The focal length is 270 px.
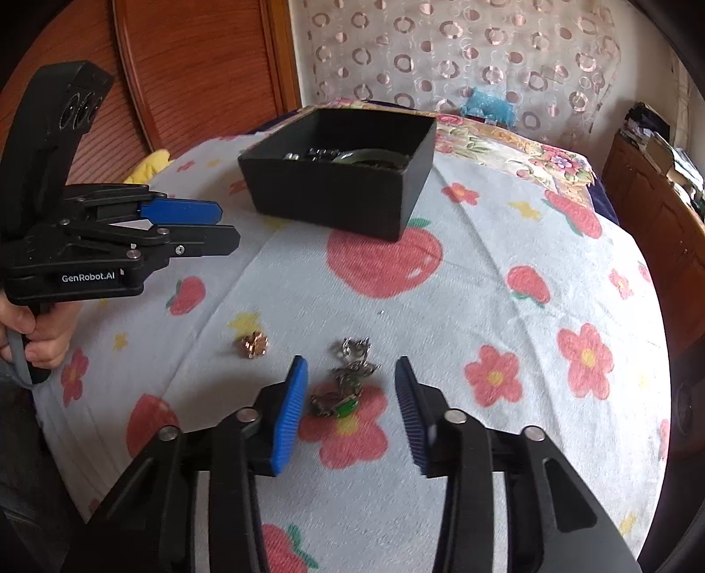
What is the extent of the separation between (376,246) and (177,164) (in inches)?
15.04

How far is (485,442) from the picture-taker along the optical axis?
61 mm

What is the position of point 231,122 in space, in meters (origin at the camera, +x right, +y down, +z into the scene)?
(-0.499, -0.726, 0.882)

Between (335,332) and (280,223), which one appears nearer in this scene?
(335,332)

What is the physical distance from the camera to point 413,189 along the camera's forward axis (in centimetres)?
17.4

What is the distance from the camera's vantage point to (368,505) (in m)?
0.094

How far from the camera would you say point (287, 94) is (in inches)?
42.25

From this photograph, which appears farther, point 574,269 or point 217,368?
point 574,269

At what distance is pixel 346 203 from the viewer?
17.1 centimetres

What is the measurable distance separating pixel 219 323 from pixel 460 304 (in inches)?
5.79

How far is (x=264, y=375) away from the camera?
5.29 inches

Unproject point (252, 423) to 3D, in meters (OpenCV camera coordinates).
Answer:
(-0.030, 0.038, 0.072)

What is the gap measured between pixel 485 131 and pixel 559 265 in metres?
1.143

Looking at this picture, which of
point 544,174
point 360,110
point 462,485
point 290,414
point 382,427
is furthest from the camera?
point 544,174

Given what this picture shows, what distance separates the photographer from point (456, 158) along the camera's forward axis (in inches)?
10.10

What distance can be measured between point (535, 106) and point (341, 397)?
207.8cm

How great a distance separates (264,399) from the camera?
0.285 ft

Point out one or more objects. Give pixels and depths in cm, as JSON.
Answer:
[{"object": "black open box", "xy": [335, 194], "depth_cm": 16.8}, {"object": "green stone", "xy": [346, 407], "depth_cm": 11.9}]
